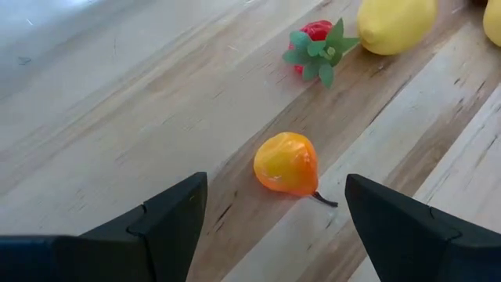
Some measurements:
**Which way and how far, horizontally and vertically, to line the fingers up with the thin dark stem, in mm?**
32mm right, 18mm down.

**Should the arm shift up or down, in the image from its camera, to be aimed at the round yellow toy lemon at <395, 22>?**
Up.

**How much should the claw move across and up or down to aim at the small round orange-yellow fruit, in mm?**
5mm right, 8mm up.

**Based on this wrist cam shot, is the round yellow toy lemon at <395, 22> left of where the TCP is now? Reply YES or NO.**
NO.

**At what distance from the camera does the round yellow toy lemon at <395, 22> appear, in mm?**
149mm.

**What's the approach-axis offset to the small round orange-yellow fruit from the fingertips, in mm?**
10mm.

**What advance is still needed to bring the fingertips level with the thin dark stem, in mm?**
15mm.

